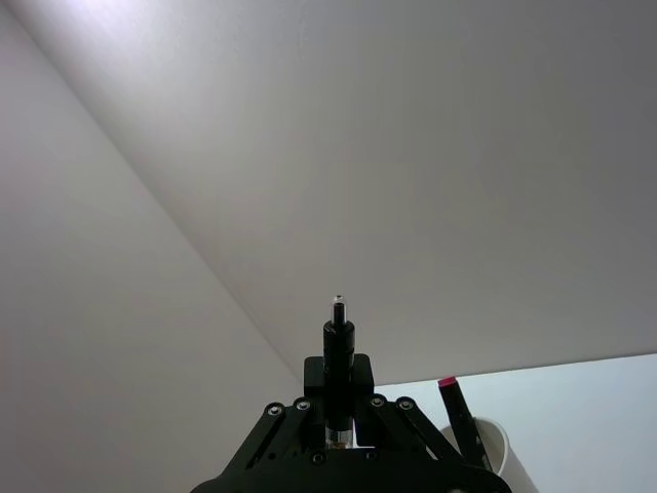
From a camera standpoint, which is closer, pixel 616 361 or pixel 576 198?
pixel 576 198

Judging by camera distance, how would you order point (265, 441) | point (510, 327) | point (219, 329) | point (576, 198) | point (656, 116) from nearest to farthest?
point (265, 441)
point (656, 116)
point (576, 198)
point (510, 327)
point (219, 329)

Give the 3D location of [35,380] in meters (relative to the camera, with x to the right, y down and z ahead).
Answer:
(-0.503, 0.231, 0.692)

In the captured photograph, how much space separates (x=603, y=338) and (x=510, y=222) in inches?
6.21

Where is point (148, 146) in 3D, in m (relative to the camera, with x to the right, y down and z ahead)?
(-0.379, -0.214, 0.857)

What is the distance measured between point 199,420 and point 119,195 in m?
0.51

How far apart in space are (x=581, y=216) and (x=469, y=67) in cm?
17.2

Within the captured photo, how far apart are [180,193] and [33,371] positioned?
42.6 cm

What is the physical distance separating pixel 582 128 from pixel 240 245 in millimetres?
640

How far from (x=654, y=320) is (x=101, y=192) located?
0.94m

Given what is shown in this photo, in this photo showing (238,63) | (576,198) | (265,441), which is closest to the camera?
(265,441)

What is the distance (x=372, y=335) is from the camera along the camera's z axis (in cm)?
70.1

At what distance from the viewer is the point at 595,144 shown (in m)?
0.33

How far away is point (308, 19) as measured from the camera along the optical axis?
44.7cm

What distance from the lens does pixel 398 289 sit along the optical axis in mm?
593

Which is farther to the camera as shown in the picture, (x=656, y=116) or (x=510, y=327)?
(x=510, y=327)

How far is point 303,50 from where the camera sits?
0.47 meters

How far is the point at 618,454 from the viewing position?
0.34 m

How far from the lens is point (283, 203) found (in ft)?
2.16

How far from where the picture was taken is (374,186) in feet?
1.70

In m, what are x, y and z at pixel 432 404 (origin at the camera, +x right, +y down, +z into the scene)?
(0.160, 0.237, 0.606)

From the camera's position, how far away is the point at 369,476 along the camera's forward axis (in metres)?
0.10

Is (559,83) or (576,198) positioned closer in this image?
(559,83)
